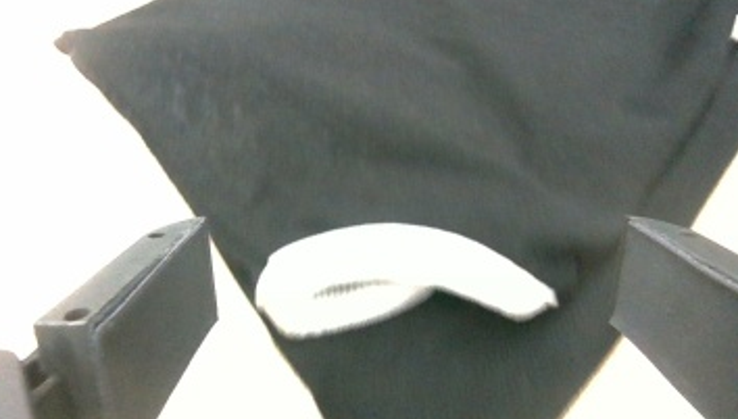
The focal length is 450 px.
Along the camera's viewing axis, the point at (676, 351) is 0.07 m out.
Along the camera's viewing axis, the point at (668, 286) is 0.08 m out.
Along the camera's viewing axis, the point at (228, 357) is 0.16 m out.
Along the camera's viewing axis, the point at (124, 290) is 0.07 m out.
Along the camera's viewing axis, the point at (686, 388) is 0.07 m out.
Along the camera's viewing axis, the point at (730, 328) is 0.06 m out.
